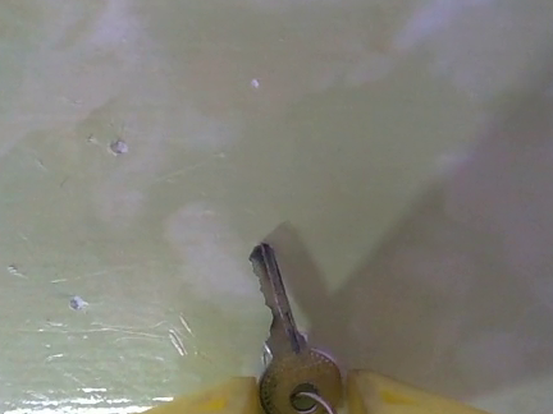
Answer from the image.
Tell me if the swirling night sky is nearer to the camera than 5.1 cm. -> not in frame
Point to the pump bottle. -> pump bottle not found
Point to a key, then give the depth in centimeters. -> (284, 331), 9.5 cm
